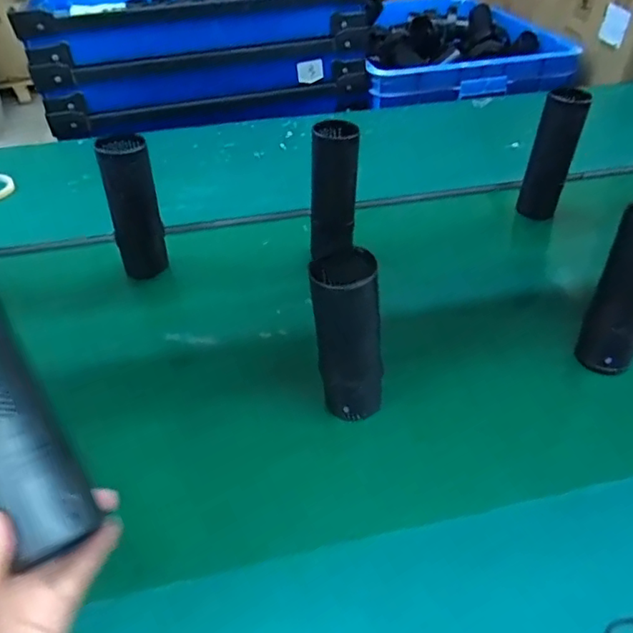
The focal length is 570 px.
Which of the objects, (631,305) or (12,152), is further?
(12,152)

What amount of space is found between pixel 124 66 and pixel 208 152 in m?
0.25

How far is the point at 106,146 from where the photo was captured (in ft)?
2.06

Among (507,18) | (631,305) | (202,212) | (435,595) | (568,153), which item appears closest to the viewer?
(435,595)

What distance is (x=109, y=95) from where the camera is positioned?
1.06 meters

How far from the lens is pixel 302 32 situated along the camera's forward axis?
41.87 inches

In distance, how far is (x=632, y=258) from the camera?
493 mm

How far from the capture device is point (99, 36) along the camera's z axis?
1.00 meters

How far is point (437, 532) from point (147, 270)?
1.567ft

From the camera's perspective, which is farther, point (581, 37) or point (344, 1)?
point (581, 37)

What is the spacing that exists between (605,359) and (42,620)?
50.5cm

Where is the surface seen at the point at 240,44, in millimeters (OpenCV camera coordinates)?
(-140, -505, 1075)

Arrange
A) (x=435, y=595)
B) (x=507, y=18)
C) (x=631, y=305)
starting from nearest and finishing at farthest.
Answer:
(x=435, y=595), (x=631, y=305), (x=507, y=18)

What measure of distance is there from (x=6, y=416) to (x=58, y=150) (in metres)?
0.70

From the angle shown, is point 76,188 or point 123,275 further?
point 76,188

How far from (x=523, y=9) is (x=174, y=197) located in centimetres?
107.3

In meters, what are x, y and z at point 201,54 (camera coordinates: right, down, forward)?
(-0.212, -0.485, 1.077)

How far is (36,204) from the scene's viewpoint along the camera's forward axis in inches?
35.67

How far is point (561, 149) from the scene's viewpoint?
28.78 inches

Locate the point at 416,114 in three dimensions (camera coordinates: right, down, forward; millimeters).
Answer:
(187, -375, 1050)

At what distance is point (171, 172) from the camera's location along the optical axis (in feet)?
3.01

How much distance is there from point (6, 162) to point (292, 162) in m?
0.44

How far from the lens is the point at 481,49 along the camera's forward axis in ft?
4.28
